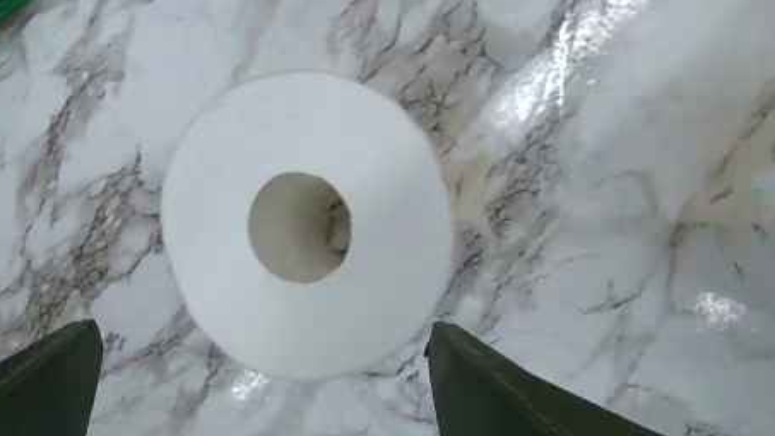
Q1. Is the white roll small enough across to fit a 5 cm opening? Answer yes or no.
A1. No.

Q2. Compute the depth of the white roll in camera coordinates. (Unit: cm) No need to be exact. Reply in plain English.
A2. From the viewpoint of this photo, the white roll is 23 cm away.

